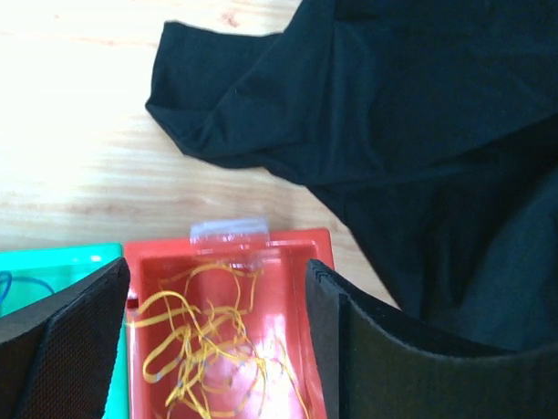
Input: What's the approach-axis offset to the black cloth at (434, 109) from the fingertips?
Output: Approx. 105 millimetres.
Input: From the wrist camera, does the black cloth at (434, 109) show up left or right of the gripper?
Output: Going by the photo, right.
